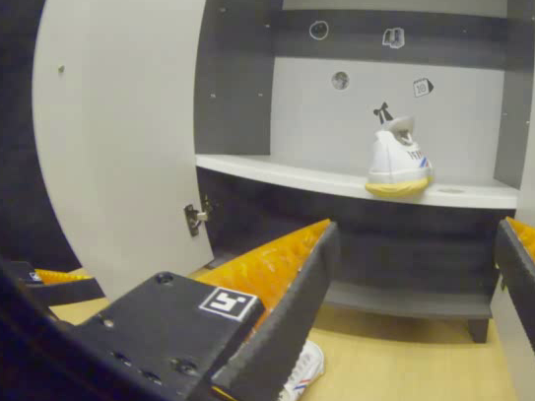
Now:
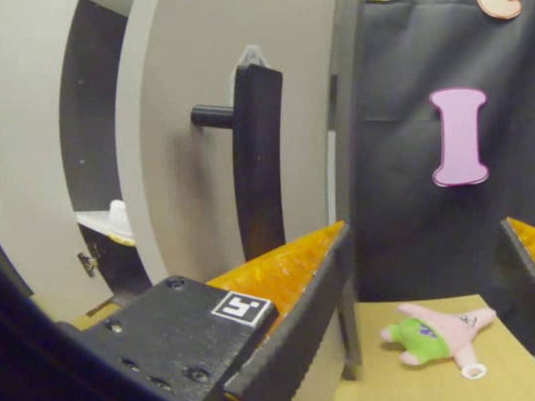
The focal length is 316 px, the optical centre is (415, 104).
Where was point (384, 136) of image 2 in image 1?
hidden
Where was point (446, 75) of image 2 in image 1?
out of view
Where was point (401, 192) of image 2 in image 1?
out of view
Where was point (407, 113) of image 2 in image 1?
out of view
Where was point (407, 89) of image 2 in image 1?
out of view
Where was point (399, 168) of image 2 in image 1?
out of view
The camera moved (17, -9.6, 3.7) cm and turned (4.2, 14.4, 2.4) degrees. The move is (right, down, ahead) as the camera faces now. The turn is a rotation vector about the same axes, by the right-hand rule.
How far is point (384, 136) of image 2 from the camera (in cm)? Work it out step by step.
Match in image 1: hidden, so can't triangulate
Estimated depth: about 81.8 cm
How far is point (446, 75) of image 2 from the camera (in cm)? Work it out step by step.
Match in image 1: out of view, so can't triangulate
Estimated depth: about 87.2 cm
